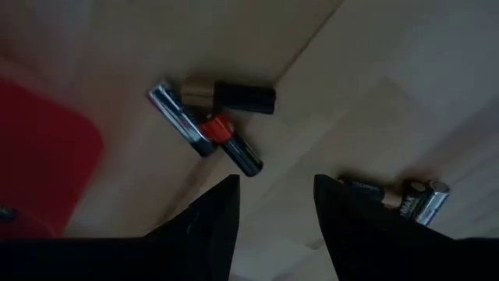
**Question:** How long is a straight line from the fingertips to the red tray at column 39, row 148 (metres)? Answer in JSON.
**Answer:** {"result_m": 0.117}

